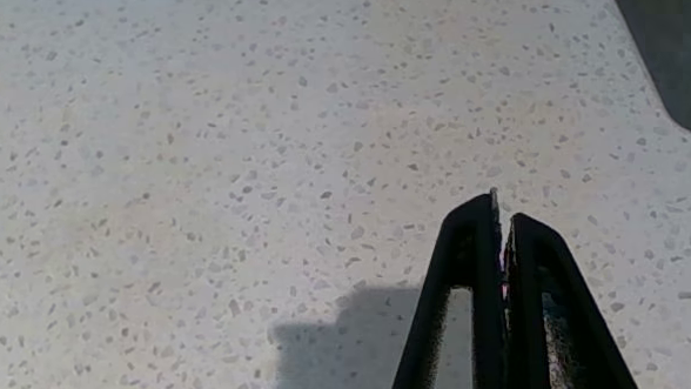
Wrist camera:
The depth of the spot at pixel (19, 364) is 0.271 meters.
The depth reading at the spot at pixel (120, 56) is 0.331 meters.
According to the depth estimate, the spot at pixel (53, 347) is 0.273 meters from the camera.
